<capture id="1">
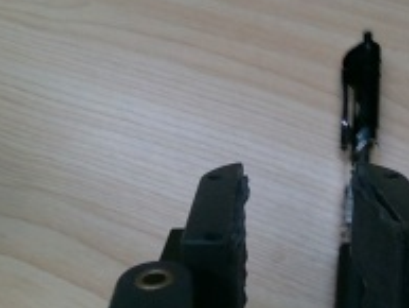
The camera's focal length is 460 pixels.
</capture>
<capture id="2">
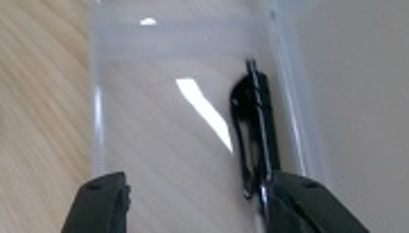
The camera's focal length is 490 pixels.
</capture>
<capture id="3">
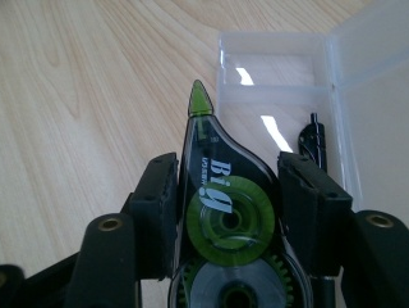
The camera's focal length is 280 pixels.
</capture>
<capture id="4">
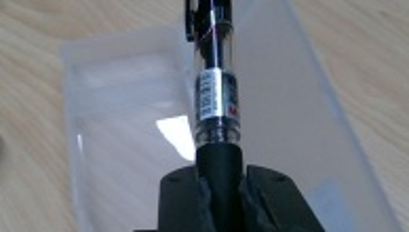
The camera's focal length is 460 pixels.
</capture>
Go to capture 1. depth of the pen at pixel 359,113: 17.6 centimeters
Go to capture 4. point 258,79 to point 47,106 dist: 13.0 centimeters
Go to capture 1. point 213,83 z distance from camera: 19.9 centimeters
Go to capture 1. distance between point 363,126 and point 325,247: 5.1 centimeters
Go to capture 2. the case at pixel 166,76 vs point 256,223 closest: point 256,223
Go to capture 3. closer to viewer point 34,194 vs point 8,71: point 34,194
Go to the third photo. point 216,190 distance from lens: 8.7 centimeters
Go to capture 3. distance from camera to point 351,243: 6.7 centimeters
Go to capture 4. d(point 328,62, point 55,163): 17.7 centimeters
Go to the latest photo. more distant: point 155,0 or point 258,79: point 155,0
